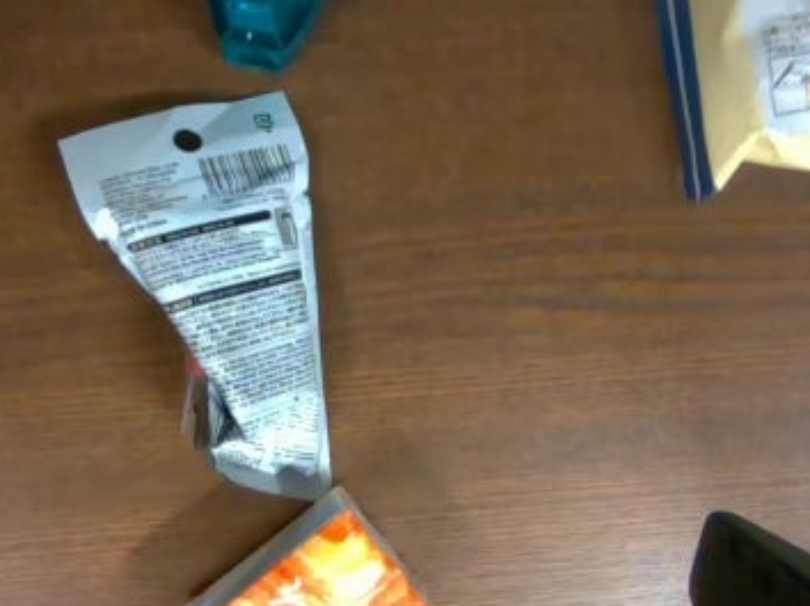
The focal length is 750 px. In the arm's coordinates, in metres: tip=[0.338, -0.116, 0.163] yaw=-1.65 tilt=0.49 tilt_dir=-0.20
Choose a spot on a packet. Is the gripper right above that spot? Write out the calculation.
Packet: at (191, 172)
Spot straight below the gripper: (301, 412)
Offset right in the picture: about -0.037 m
Offset up in the picture: about 0.077 m
Picture right, in the arm's axes = (cos(yaw), sin(yaw)) = (cos(-1.65), sin(-1.65)) = (-0.079, -0.997)
Picture up, in the arm's axes = (-sin(yaw), cos(yaw)) = (0.997, -0.079)
Move = offset right * picture right + offset up * picture up = -0.037 * (-0.079, -0.997) + 0.077 * (0.997, -0.079) = (0.080, 0.031) m
Goal = tip + move = (0.338, -0.116) + (0.080, 0.031) = (0.418, -0.085) m
Length of the move = sqrt(0.080^2 + 0.031^2) = 0.086 m
Lined up (within 0.02 m)? 0.086 >= 0.02, so no
